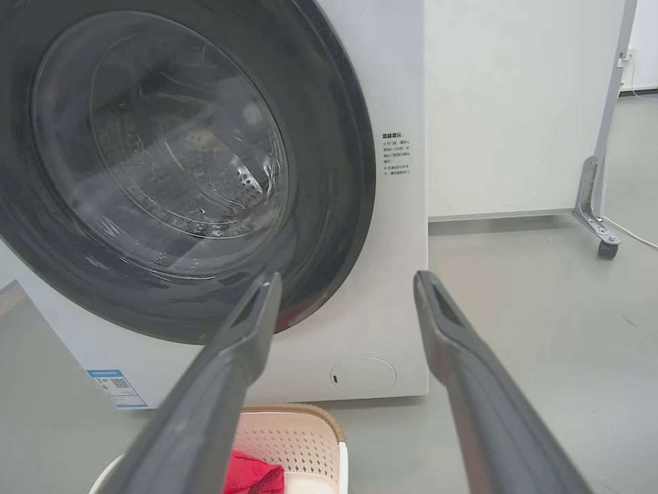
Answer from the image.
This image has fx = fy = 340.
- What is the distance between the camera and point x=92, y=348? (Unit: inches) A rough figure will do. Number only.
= 23
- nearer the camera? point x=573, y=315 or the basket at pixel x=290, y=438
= basket at pixel x=290, y=438
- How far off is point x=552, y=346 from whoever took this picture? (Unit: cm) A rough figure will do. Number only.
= 64
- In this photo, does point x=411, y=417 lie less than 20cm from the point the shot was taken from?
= no
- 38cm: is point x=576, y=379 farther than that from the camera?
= yes
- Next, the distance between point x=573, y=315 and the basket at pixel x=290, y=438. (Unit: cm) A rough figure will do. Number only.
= 66
